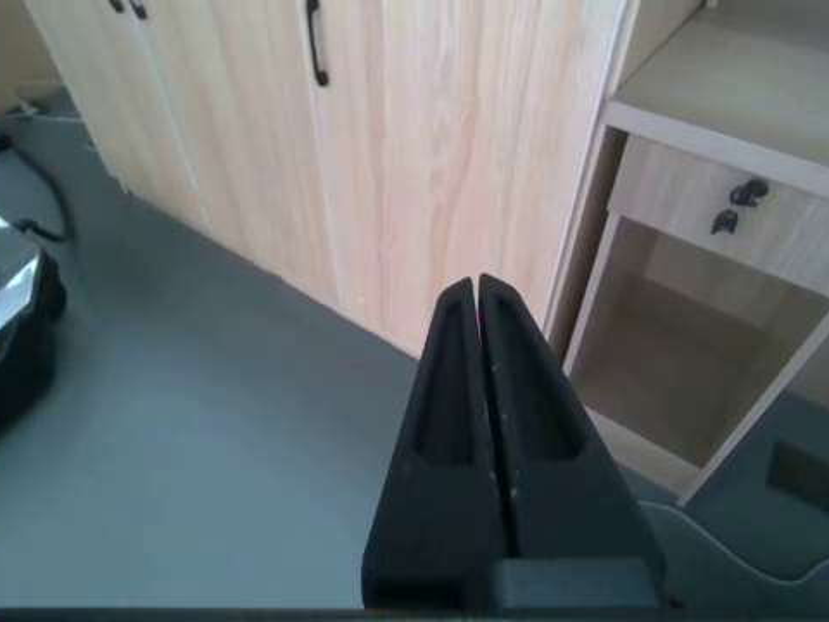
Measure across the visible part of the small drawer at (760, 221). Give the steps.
Real span ≈ 9.4 cm
Endpoints: (746, 262), (773, 184)
Span in pixels = sqrt((773 - 746)^2 + (262 - 184)^2) = 83 px
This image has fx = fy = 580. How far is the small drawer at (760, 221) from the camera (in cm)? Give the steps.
Depth = focal length * real span / span in pixels = 580 * 9.4 / 83 = 65.7 cm
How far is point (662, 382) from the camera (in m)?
1.049
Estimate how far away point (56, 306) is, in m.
1.176
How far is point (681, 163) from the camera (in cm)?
62.5
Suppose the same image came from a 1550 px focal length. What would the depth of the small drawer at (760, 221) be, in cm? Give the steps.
Depth = focal length * real span / span in pixels = 1550 * 9.4 / 83 = 175.5 cm
